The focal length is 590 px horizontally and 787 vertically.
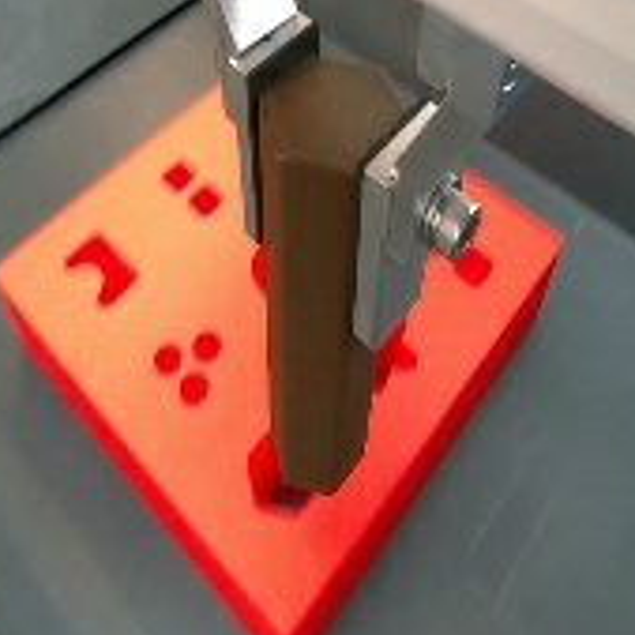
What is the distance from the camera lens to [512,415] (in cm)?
33.7

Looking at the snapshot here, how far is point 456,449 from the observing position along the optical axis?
12.82 inches

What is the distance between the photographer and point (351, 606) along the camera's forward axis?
0.28m

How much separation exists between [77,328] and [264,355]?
0.10m

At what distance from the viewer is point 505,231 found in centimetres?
33.9

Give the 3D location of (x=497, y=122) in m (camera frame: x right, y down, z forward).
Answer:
(0.129, -0.105, 0.434)

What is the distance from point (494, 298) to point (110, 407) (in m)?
0.20

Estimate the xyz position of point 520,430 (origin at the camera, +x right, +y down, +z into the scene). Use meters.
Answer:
(0.115, 0.048, 0.332)

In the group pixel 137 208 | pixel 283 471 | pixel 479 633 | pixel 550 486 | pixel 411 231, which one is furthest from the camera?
pixel 137 208

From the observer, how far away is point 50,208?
41.6cm

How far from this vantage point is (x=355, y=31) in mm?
504

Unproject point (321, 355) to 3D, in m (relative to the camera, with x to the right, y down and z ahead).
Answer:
(0.001, 0.007, 0.148)

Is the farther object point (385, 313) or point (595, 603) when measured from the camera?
point (595, 603)

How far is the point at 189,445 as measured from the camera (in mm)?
268

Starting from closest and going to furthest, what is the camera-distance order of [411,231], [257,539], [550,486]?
1. [411,231]
2. [257,539]
3. [550,486]

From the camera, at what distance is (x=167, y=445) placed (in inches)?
10.54

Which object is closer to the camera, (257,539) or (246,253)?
(257,539)

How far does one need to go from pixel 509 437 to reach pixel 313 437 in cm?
19.7

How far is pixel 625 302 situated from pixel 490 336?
0.436 ft

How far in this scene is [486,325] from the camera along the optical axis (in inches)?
12.04

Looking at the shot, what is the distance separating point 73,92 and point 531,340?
1.256ft

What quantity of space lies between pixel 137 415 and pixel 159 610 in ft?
0.24

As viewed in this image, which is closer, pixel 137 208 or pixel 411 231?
pixel 411 231
